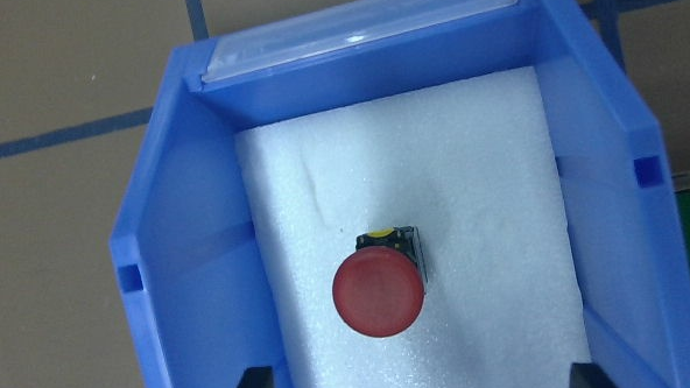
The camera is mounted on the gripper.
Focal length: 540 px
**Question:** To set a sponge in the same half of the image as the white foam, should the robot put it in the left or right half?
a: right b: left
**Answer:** a: right

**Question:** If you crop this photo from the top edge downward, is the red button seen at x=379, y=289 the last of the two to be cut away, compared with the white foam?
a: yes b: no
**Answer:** a: yes

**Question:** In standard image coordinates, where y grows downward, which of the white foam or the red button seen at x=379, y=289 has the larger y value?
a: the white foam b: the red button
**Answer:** b: the red button

